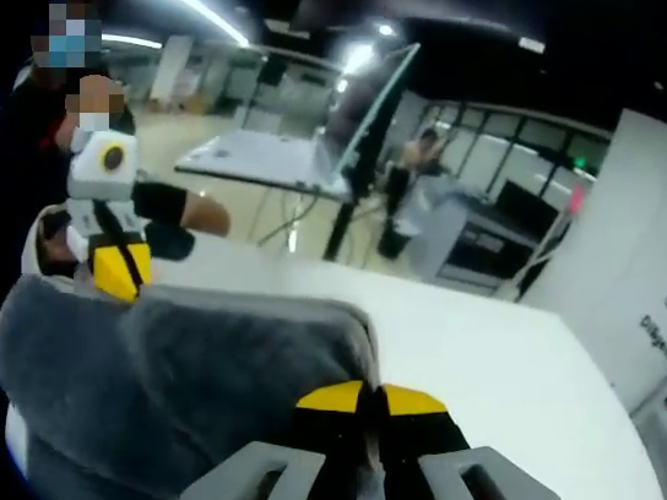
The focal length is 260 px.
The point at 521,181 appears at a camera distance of two hundred eighty-three centimetres.
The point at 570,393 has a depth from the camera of thirty centimetres.
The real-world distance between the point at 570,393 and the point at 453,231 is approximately one hundred sixty-four centimetres.
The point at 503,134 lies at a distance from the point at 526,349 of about four hundred ten centimetres.
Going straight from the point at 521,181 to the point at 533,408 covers three hundred sixty-four centimetres.
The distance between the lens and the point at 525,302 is two hundred six centimetres.
